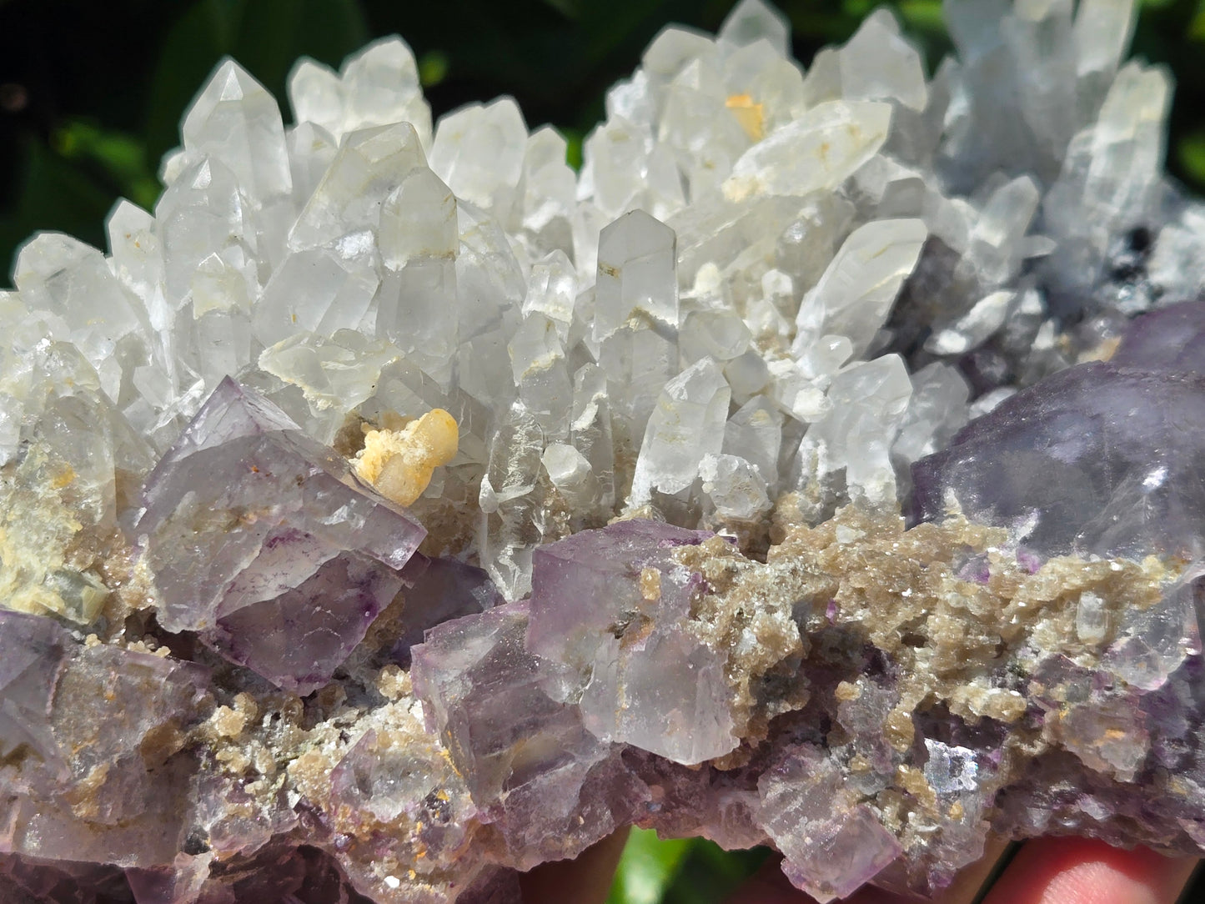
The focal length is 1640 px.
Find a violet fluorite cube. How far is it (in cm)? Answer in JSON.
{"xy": [268, 543], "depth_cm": 13.8}
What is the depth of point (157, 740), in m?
0.141
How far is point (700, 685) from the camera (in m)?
0.137
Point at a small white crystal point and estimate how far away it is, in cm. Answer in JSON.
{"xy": [812, 151], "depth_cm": 16.6}
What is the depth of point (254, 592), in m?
0.140
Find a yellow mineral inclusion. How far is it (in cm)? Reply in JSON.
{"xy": [408, 456], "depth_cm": 14.5}
